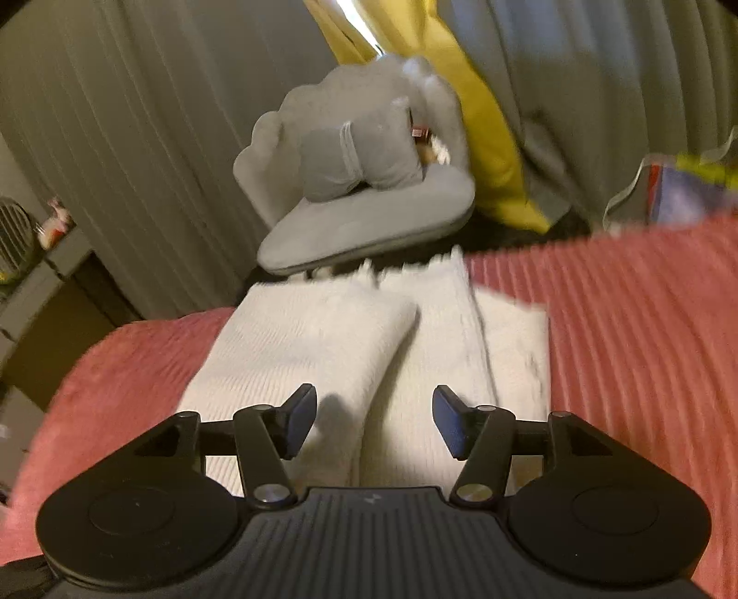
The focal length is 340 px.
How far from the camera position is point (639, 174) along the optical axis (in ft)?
2.349

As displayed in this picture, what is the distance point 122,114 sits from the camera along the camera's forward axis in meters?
0.766

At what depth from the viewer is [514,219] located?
88.2cm

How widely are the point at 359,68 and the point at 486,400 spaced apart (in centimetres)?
86.2

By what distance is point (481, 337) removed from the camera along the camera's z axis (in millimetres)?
203

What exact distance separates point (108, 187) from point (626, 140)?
175.9 cm

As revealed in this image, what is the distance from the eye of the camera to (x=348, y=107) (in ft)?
2.274

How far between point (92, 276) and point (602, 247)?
2014 millimetres

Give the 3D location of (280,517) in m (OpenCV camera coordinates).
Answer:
(-0.016, 0.035, 0.049)

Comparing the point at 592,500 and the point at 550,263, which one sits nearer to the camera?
the point at 592,500

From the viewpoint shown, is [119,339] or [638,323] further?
[119,339]

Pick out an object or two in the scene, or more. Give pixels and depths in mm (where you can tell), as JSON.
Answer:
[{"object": "pink ribbed bedspread", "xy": [622, 332], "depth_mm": 180}, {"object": "white knit garment", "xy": [332, 349]}]

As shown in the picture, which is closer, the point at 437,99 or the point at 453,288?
the point at 453,288

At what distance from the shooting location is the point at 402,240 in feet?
1.809

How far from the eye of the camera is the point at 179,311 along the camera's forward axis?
1387 millimetres

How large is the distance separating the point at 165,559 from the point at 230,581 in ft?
0.037

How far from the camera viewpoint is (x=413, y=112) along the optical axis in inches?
23.63

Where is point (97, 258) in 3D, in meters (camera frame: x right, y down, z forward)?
(-1.361, -0.261, 1.271)
